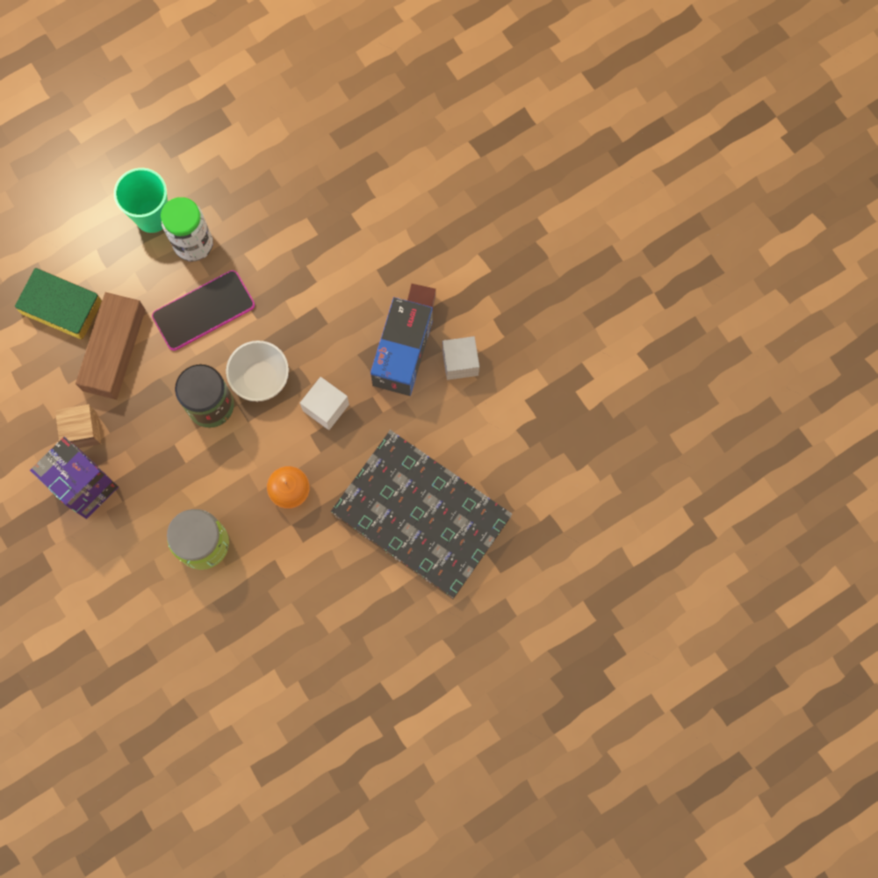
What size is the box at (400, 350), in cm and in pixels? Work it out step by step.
True size ≈ 13.9 cm
Edges: (389, 389), (414, 303)
Size in the image = sqrt((414 - 389)^2 + (389 - 303)^2) = 90 px
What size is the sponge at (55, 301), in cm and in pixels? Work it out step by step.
True size ≈ 11.8 cm
Edges: (24, 288), (93, 318)
Size in the image = sqrt((93 - 24)^2 + (318 - 288)^2) = 75 px
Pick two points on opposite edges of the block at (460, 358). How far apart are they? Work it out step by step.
True size ≈ 5.8 cm
Edges: (458, 339), (463, 376)
Size in the image = sqrt((463 - 458)^2 + (376 - 339)^2) = 37 px
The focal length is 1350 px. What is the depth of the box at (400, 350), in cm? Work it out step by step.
Depth = focal length * true size / size in the image = 1350 * 13.9 / 90 = 208.5 cm
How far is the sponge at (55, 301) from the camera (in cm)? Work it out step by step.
Depth = focal length * true size / size in the image = 1350 * 11.8 / 75 = 212.4 cm
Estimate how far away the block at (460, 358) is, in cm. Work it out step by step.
Depth = focal length * true size / size in the image = 1350 * 5.8 / 37 = 211.6 cm
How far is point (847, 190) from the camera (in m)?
2.195
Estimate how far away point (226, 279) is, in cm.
214.4
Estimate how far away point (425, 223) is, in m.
2.176
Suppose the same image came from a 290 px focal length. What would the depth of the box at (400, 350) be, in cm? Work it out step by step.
Depth = focal length * true size / size in the image = 290 * 13.9 / 90 = 44.8 cm
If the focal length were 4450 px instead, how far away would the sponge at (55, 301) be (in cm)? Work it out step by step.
Depth = focal length * true size / size in the image = 4450 * 11.8 / 75 = 700.1 cm
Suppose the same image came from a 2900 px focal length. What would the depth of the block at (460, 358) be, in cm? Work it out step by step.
Depth = focal length * true size / size in the image = 2900 * 5.8 / 37 = 454.6 cm
